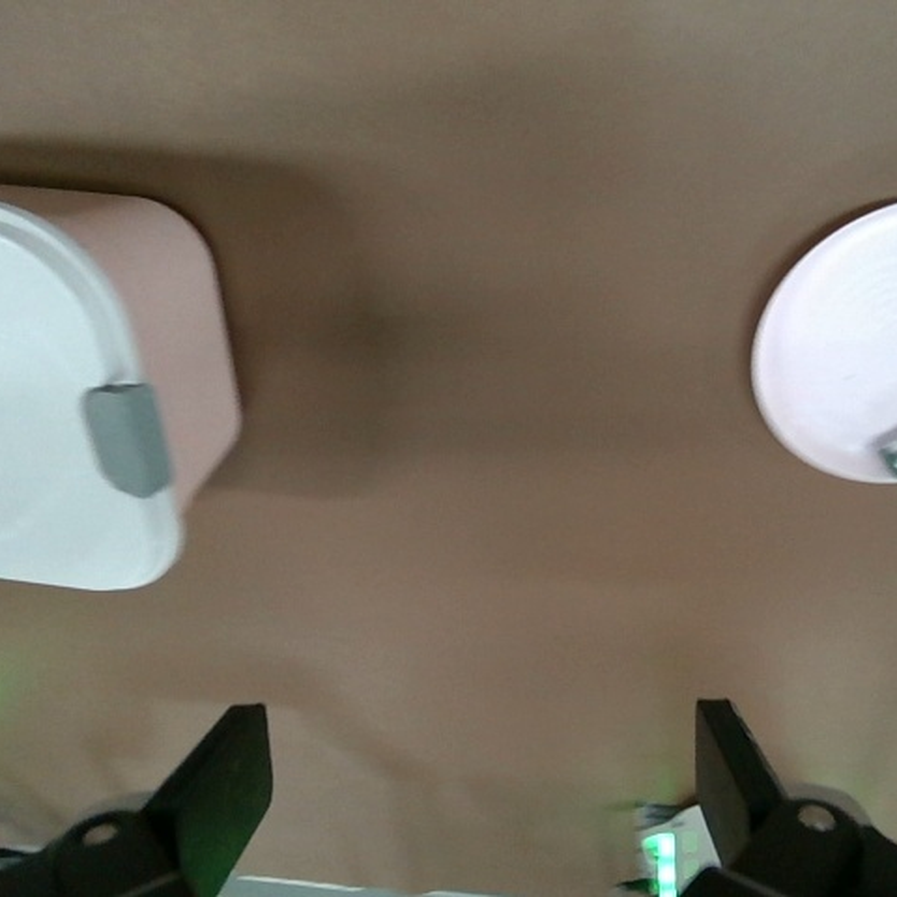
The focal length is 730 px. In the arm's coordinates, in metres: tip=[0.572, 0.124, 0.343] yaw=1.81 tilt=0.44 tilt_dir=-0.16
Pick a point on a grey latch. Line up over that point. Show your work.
Grey latch: pixel (122, 412)
Where the gripper would land: (606, 277)
Error right in the image ≈ -0.234 m
Error up in the image ≈ -0.030 m
Image right, in the arm's axes = (cos(yaw), sin(yaw)) = (cos(1.81), sin(1.81)) = (-0.237, 0.972)
Image up, in the arm's axes = (-sin(yaw), cos(yaw)) = (-0.972, -0.237)
Move = error right × image right + error up × image up = -0.234 × (-0.237, 0.972) + (-0.030) × (-0.972, -0.237) = (0.085, -0.220) m
Target = tip + move = (0.572, 0.124) + (0.085, -0.220) = (0.657, -0.096) m
Distance to move = √(0.085² + (-0.220)²) = 0.236 m
Lined up to begin with (within 0.02 m)? 0.236 ≥ 0.02, so no
